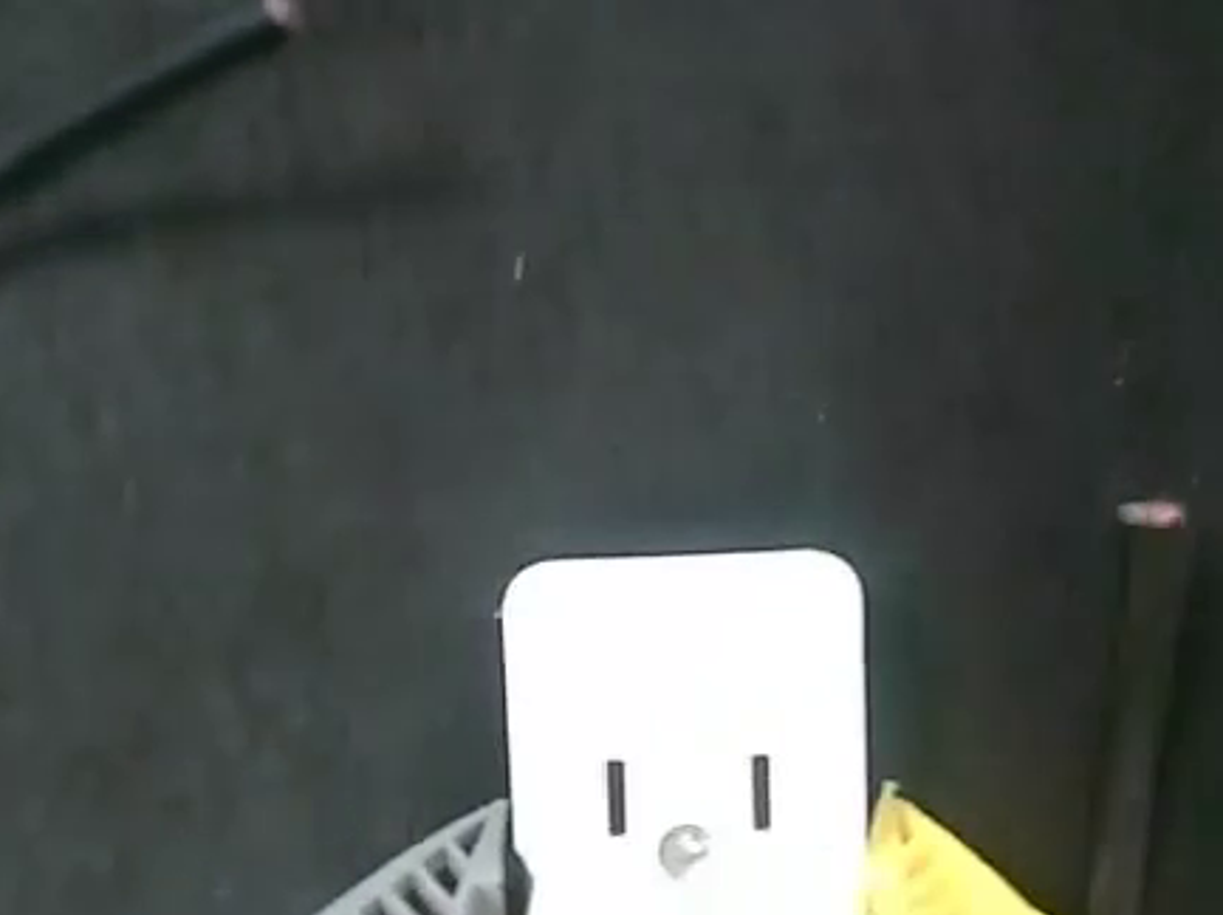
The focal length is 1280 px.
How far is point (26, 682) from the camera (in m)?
0.121
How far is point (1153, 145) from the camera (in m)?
0.119
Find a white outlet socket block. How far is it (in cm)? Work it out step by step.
Position in the image: (684, 690)
Endpoints: (533, 884), (860, 870)
Span in pixels = √((860 − 533)² + (884 − 870)²) = 327 px
Physical span ≈ 2.9 cm
Depth = focal length × physical span ÷ span in pixels = 1280 × 2.9 ÷ 327 = 11.4 cm
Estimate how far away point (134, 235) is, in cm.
11.8
